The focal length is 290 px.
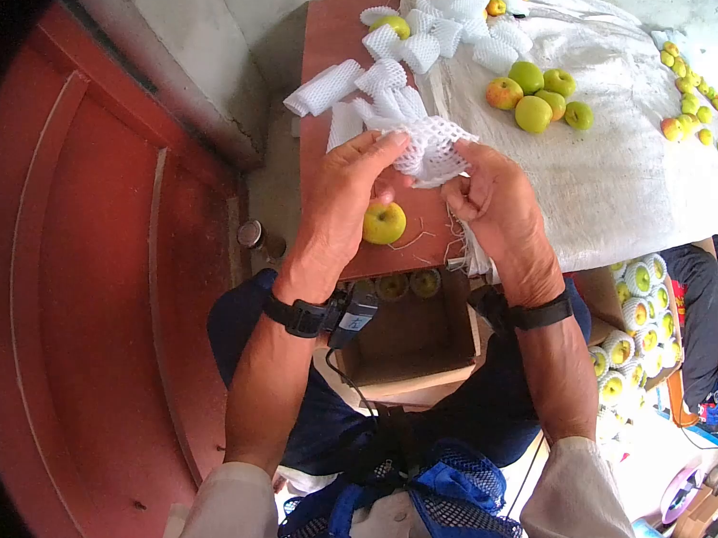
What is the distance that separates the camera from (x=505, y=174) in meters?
0.22

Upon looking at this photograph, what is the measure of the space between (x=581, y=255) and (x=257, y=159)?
876 millimetres

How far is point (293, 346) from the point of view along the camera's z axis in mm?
264

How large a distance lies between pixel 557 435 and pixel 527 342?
0.13m

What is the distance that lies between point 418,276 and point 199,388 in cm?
57.6

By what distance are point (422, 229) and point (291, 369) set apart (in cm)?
25.7

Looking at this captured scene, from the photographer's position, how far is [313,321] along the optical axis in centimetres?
25.8

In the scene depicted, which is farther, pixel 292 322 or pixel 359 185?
pixel 292 322

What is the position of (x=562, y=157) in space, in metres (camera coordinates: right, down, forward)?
(0.339, -0.199, 0.388)

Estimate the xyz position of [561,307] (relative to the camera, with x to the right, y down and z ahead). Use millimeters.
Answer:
(198, 37, 237)

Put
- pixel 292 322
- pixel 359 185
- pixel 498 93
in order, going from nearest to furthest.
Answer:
1. pixel 359 185
2. pixel 292 322
3. pixel 498 93

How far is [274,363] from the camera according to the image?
0.855 ft

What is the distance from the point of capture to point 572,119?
367mm

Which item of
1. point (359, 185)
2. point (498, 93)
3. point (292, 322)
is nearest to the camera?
point (359, 185)

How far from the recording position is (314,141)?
1.533 feet

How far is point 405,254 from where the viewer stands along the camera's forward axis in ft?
1.32

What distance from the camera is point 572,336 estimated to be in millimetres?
242

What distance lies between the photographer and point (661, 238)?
333 mm

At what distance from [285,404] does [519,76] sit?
1.964 ft

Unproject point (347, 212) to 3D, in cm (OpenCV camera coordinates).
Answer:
(-1.0, -4.5, 23.0)

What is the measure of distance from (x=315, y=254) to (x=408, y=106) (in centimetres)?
31.6

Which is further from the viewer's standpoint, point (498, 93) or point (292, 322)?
point (498, 93)
